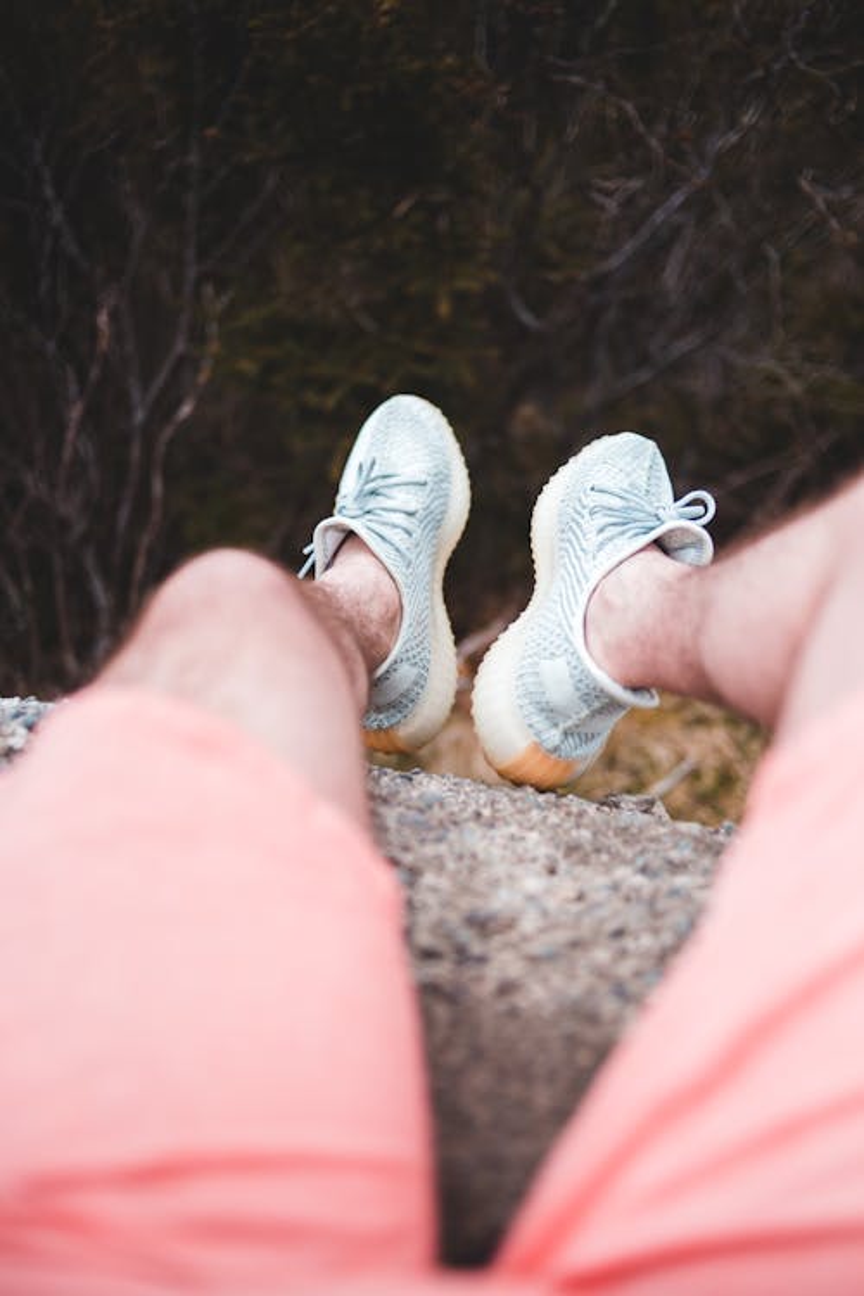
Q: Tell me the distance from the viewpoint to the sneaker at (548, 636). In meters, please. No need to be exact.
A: about 1.10 meters
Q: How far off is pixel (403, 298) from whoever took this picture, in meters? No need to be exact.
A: about 1.60 meters
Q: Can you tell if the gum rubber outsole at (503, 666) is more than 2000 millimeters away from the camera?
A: no
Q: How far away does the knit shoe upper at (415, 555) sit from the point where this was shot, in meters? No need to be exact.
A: about 1.17 meters
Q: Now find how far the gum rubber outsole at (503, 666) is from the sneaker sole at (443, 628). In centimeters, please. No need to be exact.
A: about 8 centimeters
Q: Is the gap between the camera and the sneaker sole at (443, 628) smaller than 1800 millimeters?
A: yes
